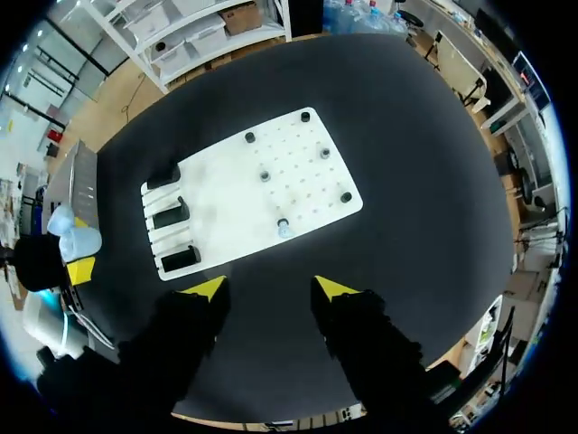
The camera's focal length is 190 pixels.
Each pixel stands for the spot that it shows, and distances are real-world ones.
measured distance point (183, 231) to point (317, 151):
8.1 inches
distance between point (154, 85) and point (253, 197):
78.7 inches
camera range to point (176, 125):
10.7 inches
